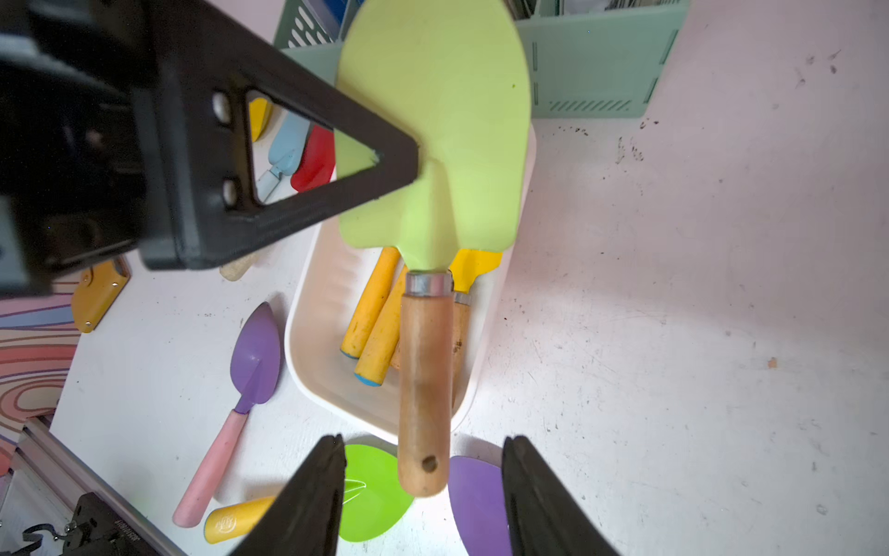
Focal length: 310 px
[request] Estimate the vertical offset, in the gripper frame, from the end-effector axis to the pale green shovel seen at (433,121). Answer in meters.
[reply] 0.084m up
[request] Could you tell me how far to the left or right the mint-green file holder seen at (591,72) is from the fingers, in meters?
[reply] 0.118m right
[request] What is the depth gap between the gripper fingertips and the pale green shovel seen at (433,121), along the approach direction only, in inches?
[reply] 2.8in
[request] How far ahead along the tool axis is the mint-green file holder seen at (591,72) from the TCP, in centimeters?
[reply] 20.6cm
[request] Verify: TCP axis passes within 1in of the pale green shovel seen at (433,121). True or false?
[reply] False
